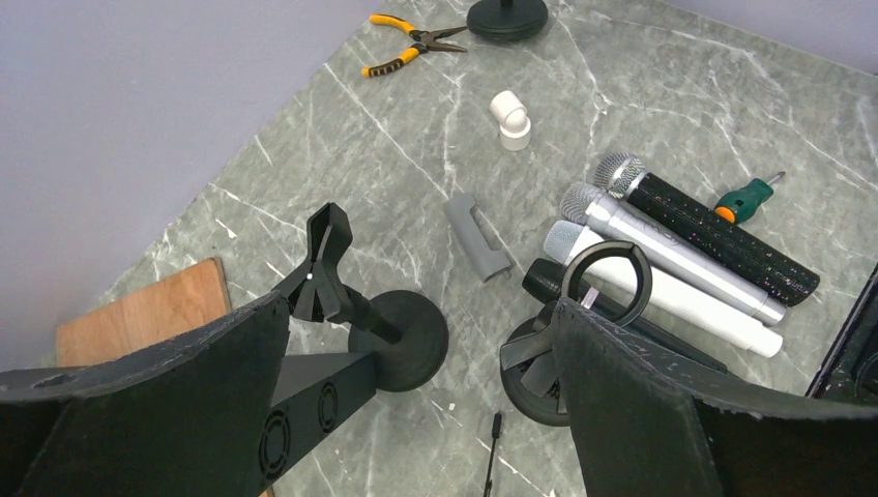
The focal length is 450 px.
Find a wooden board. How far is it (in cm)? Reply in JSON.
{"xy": [145, 310], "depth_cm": 54.6}
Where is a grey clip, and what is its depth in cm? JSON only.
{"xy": [476, 237], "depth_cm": 50.2}
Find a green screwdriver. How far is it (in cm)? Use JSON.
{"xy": [749, 197], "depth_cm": 45.6}
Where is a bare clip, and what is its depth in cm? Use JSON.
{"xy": [329, 259], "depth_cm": 29.6}
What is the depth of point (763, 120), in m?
0.517
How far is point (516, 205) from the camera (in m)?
0.529
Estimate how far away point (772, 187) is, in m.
0.486
